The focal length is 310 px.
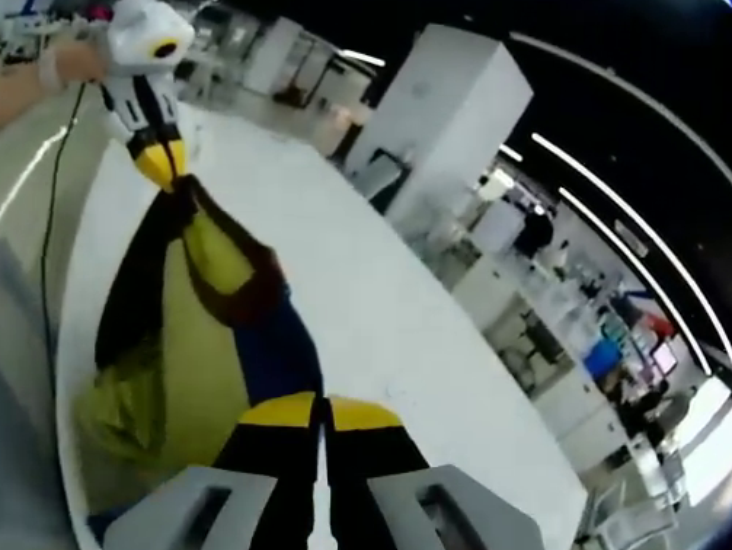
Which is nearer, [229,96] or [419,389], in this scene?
[419,389]

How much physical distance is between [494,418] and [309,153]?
1642 millimetres

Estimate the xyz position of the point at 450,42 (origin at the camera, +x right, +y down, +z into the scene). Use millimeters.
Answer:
(996, -2399, 2506)

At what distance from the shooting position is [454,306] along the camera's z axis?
1.15 meters

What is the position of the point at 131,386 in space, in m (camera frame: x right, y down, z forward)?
(-0.253, 0.130, 0.254)

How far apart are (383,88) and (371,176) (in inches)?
85.46

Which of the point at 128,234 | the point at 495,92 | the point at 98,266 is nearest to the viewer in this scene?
the point at 98,266

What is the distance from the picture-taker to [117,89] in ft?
0.55

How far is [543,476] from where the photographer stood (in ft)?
2.12

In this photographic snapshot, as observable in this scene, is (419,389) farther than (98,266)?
Yes

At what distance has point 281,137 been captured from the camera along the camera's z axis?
5.607 feet

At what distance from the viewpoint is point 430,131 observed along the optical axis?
107.59 inches

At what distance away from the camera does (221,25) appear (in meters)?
4.54

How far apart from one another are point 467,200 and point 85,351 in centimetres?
274.8

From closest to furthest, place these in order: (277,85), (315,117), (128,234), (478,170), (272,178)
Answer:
(128,234) → (272,178) → (478,170) → (277,85) → (315,117)

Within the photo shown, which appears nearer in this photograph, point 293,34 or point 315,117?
point 293,34

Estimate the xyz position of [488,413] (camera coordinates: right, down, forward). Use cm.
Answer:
(34.6, 37.9, 74.5)

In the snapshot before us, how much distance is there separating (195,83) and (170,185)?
642.0cm

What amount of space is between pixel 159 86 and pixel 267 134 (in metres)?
1.57

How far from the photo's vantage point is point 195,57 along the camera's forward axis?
405.1 centimetres

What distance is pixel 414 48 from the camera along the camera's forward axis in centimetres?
283.8

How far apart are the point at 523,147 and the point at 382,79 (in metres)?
4.94

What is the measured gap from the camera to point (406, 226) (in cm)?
321.7
